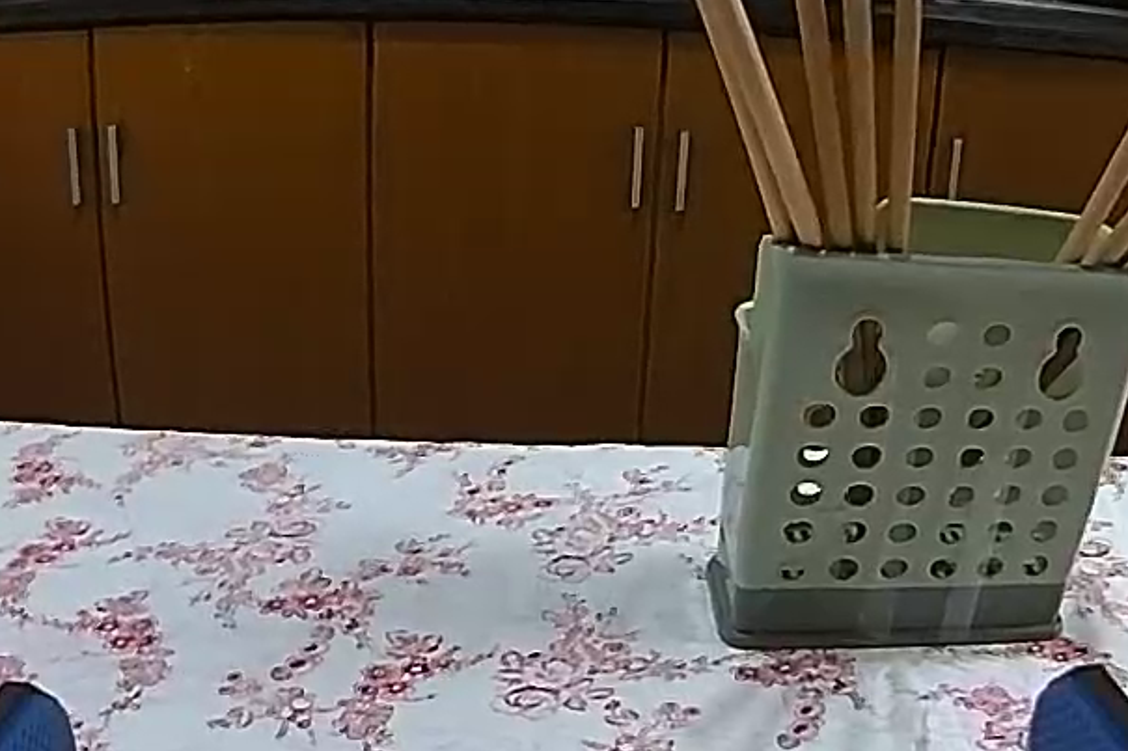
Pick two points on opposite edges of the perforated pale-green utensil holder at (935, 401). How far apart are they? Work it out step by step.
True span ≈ 15.3 cm
Edges: (911, 645), (960, 203)
Apparent span = √((960 - 911)² + (645 - 203)²) = 445 px
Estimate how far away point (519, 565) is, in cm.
41.5
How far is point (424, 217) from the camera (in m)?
1.489
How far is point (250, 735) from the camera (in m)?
0.321
